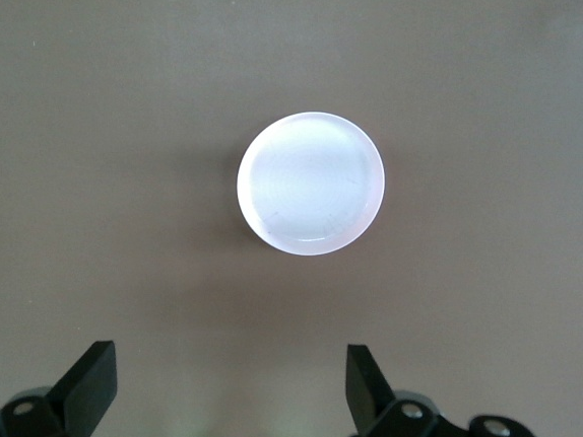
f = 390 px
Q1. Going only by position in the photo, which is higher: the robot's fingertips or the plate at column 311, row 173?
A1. the plate at column 311, row 173

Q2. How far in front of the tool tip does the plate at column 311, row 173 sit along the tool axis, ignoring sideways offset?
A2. around 34.8 cm

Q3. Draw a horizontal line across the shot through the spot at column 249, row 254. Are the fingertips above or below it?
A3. below

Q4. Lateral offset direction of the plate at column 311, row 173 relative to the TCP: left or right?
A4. right

